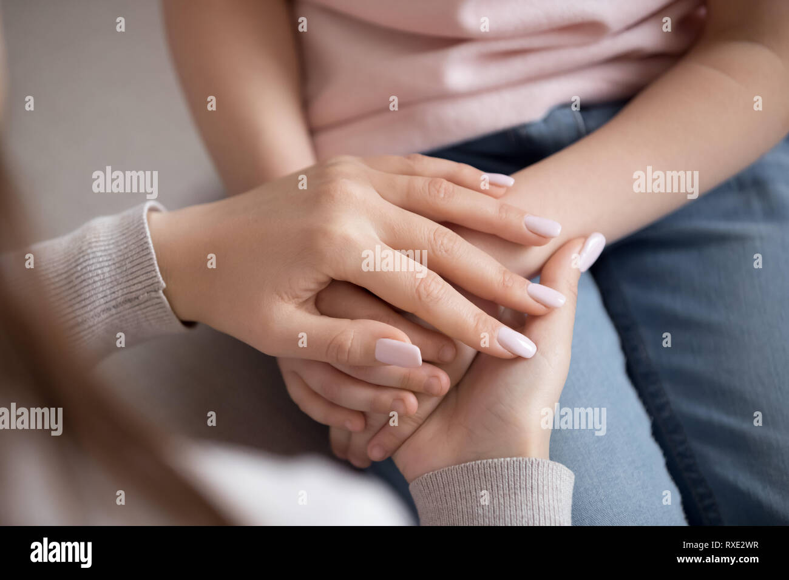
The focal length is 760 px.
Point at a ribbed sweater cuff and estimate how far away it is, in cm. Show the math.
Pixel: (496, 493)
Edges: (413, 496), (572, 491)
Span in the image = √((572 − 413)² + (496 − 491)²) = 159 px
Actual span ≈ 7.8 cm
Depth = focal length × actual span ÷ span in the image = 760 × 7.8 ÷ 159 = 37.3 cm
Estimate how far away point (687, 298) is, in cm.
44.9
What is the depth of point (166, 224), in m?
0.413
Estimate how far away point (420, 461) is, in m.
0.398
